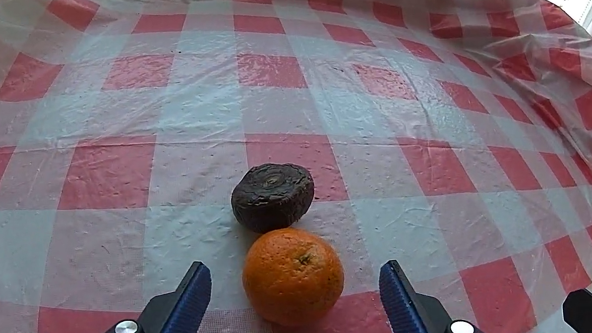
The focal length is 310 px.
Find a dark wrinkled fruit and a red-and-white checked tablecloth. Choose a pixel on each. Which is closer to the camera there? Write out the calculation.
Dark wrinkled fruit: pixel (273, 197), depth ≈ 13.8 cm
Red-and-white checked tablecloth: pixel (346, 107), depth ≈ 24.2 cm
Depths: 13.8 < 24.2
Closer to the camera: dark wrinkled fruit
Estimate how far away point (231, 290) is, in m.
0.135
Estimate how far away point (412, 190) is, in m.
0.199
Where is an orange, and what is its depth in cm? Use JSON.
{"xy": [293, 276], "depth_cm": 11.3}
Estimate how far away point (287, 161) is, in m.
0.191
